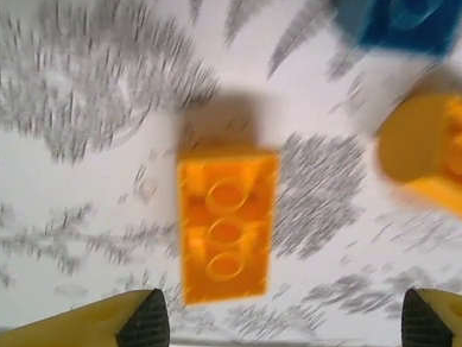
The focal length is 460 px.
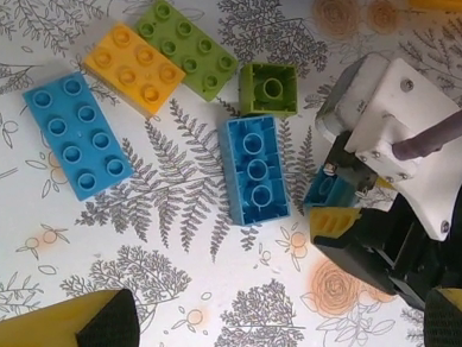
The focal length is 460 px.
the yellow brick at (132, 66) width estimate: 1.3 inches.
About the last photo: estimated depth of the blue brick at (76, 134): 9.6 inches.
